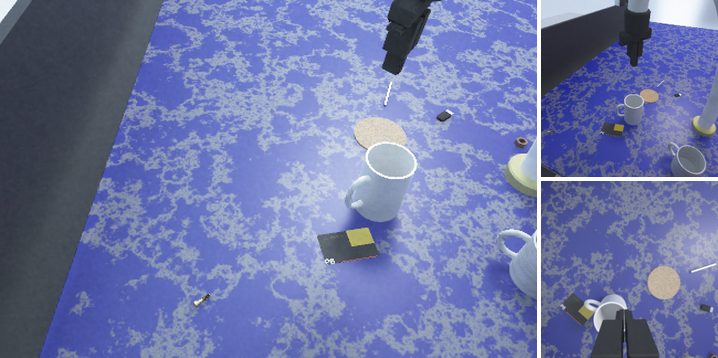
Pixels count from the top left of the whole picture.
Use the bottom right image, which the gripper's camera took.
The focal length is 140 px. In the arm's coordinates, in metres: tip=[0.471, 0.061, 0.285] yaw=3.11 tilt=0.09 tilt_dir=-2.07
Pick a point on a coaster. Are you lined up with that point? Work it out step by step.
Coaster: at (663, 282)
Going straight down, the gripper lands at: (620, 292)
Error right in the image ~ 0.129 m
Error up in the image ~ 0.026 m
Image right, in the arm's axes = (cos(yaw), sin(yaw)) = (cos(3.11), sin(3.11)) = (-1.000, 0.032)
Image up, in the arm's axes = (-sin(yaw), cos(yaw)) = (-0.032, -1.000)
Move = error right * image right + error up * image up = 0.129 * (-1.000, 0.032) + 0.026 * (-0.032, -1.000) = (-0.130, -0.022) m
Target = tip + move = (0.471, 0.061) + (-0.130, -0.022) = (0.341, 0.039) m
Length of the move = sqrt((-0.130)**2 + (-0.022)**2) = 0.132 m
Lined up (within 0.02 m)? 0.132 >= 0.02, so no
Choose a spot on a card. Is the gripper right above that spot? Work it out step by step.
Card: at (576, 309)
Going straight down, the gripper lands at: (620, 292)
Error right in the image ~ -0.127 m
Error up in the image ~ -0.048 m
Image right, in the arm's axes = (cos(yaw), sin(yaw)) = (cos(3.11), sin(3.11)) = (-1.000, 0.032)
Image up, in the arm's axes = (-sin(yaw), cos(yaw)) = (-0.032, -1.000)
Move = error right * image right + error up * image up = -0.127 * (-1.000, 0.032) + (-0.048) * (-0.032, -1.000) = (0.129, 0.044) m
Target = tip + move = (0.471, 0.061) + (0.129, 0.044) = (0.600, 0.105) m
Length of the move = sqrt(0.129**2 + 0.044**2) = 0.136 m
Lined up (within 0.02 m)? 0.136 >= 0.02, so no
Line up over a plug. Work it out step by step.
Plug: at (706, 308)
Going straight down, the gripper lands at: (620, 292)
Error right in the image ~ 0.257 m
Error up in the image ~ -0.053 m
Image right, in the arm's axes = (cos(yaw), sin(yaw)) = (cos(3.11), sin(3.11)) = (-1.000, 0.032)
Image up, in the arm's axes = (-sin(yaw), cos(yaw)) = (-0.032, -1.000)
Move = error right * image right + error up * image up = 0.257 * (-1.000, 0.032) + (-0.053) * (-0.032, -1.000) = (-0.255, 0.061) m
Target = tip + move = (0.471, 0.061) + (-0.255, 0.061) = (0.216, 0.122) m
Length of the move = sqrt((-0.255)**2 + 0.061**2) = 0.262 m
Lined up before the move (within 0.02 m)? 0.262 >= 0.02, so no
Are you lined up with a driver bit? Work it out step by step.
Driver bit: at (703, 268)
Going straight down, the gripper lands at: (620, 292)
Error right in the image ~ 0.251 m
Error up in the image ~ 0.067 m
Image right, in the arm's axes = (cos(yaw), sin(yaw)) = (cos(3.11), sin(3.11)) = (-1.000, 0.032)
Image up, in the arm's axes = (-sin(yaw), cos(yaw)) = (-0.032, -1.000)
Move = error right * image right + error up * image up = 0.251 * (-1.000, 0.032) + 0.067 * (-0.032, -1.000) = (-0.253, -0.059) m
Target = tip + move = (0.471, 0.061) + (-0.253, -0.059) = (0.218, 0.002) m
Length of the move = sqrt((-0.253)**2 + (-0.059)**2) = 0.260 m
Lined up (within 0.02 m)? 0.260 >= 0.02, so no
